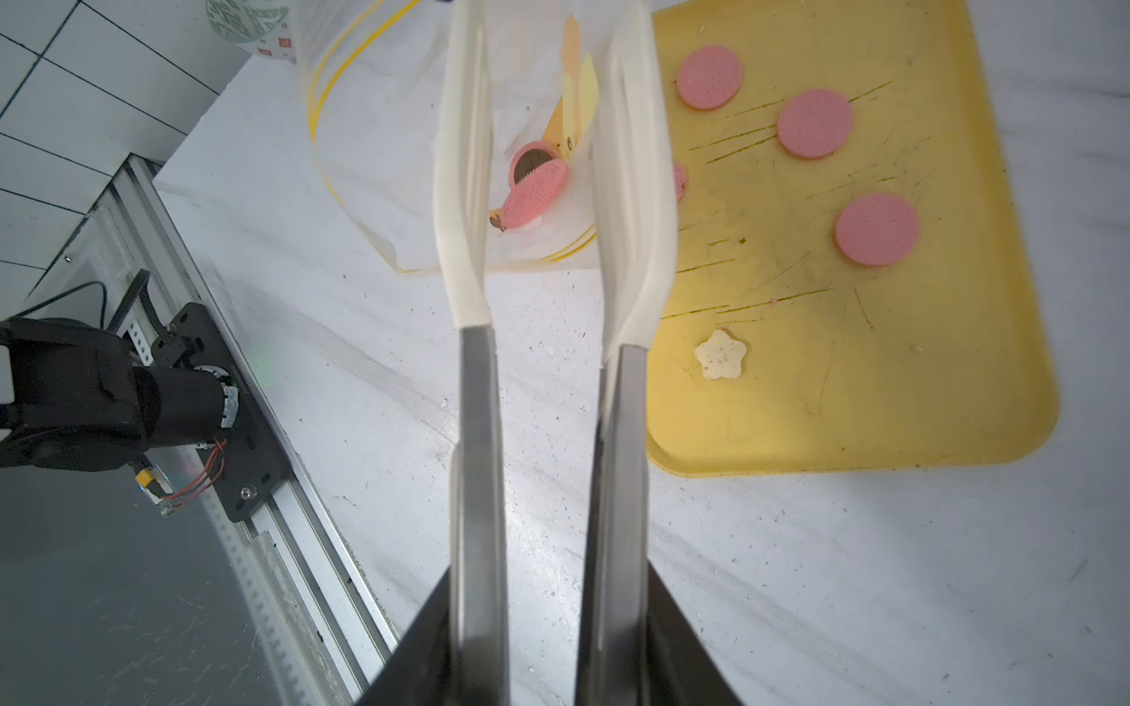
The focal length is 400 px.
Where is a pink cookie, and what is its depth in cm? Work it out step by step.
Location: (708, 82)
Endpoints: (690, 55), (729, 100)
Apparent size = √((729 − 690)² + (100 − 55)²) = 60 px
True size ≈ 4.3 cm
Distance = focal length × true size ÷ apparent size = 400 × 4.3 ÷ 60 = 28.7 cm
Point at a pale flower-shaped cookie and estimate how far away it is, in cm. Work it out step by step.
Location: (720, 354)
Endpoints: (694, 354), (744, 354)
Apparent size = 744 − 694 = 50 px
True size ≈ 3.0 cm
Distance = focal length × true size ÷ apparent size = 400 × 3.0 ÷ 50 = 24.0 cm
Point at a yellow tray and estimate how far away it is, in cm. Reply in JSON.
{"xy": [896, 366], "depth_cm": 23.4}
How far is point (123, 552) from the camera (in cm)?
37.9
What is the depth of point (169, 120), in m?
0.430
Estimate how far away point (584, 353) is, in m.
0.288
